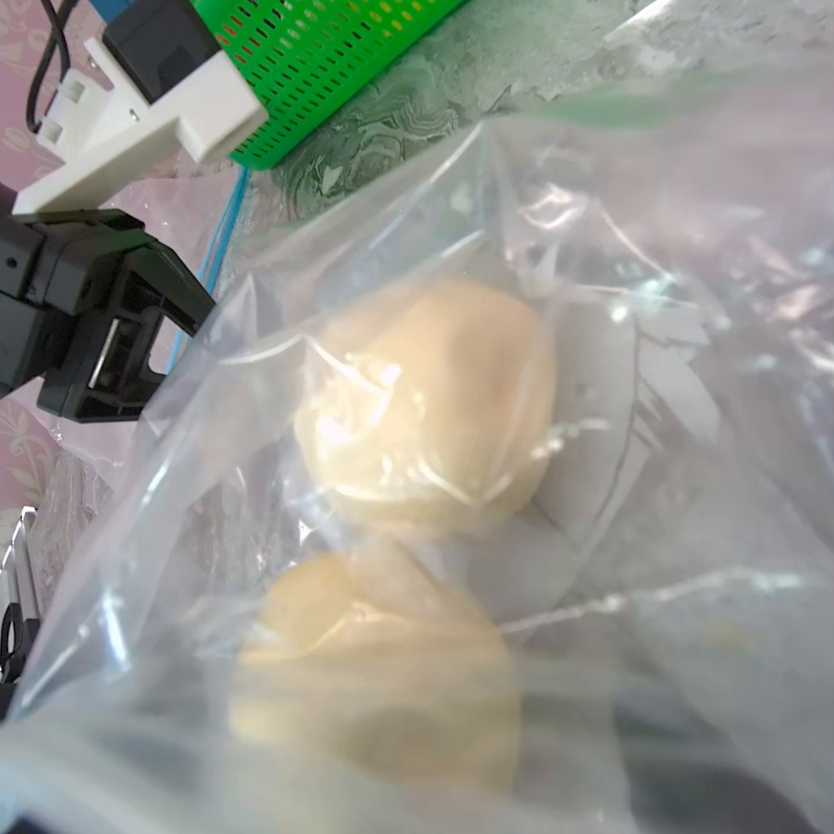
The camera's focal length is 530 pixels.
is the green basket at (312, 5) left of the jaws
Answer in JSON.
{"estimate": true}
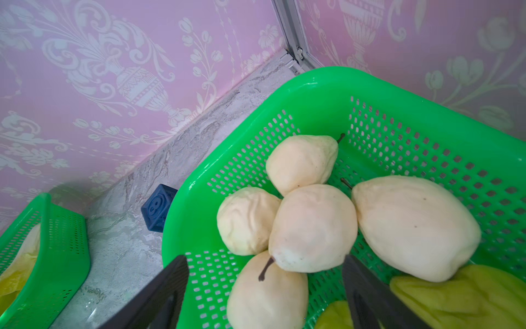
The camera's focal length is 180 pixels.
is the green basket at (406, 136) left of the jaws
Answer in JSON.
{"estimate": false}
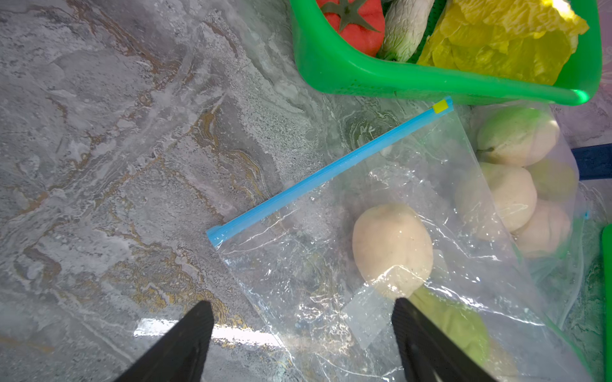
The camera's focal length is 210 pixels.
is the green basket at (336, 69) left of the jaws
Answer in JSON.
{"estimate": false}
